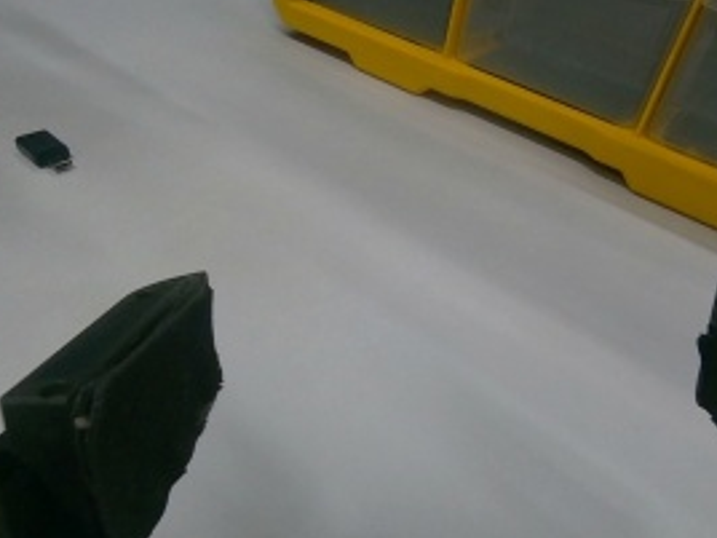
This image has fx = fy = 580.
Say the depth of point (276, 49). (Unit: centimeters)

about 39.0 cm

how far apart point (148, 234) and point (295, 236)
(Unit: centimeters)

about 5.7 cm

Next: point (52, 14) or point (434, 228), which is closer to the camera?

point (434, 228)

Between point (434, 228) and point (52, 14), what's the distance in centimeters?

about 30.9 cm

